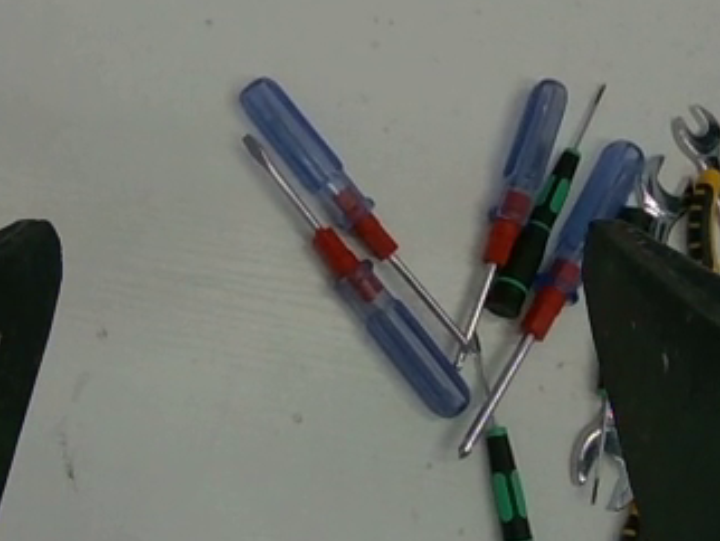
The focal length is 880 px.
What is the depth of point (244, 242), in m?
0.396
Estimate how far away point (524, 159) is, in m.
0.438
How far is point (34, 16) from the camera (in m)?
0.395
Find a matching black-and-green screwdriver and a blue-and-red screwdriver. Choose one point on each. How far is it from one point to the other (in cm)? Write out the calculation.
Matching black-and-green screwdriver: at (508, 296), depth ≈ 41.5 cm
Blue-and-red screwdriver: at (394, 329), depth ≈ 39.2 cm
Gap across the image ≈ 5.6 cm
Depth gap = 41.5 − 39.2 = 2.3 cm
Total distance = √(gap across the image² + depth gap²) = √(5.6² + 2.3²) = 6.1 cm
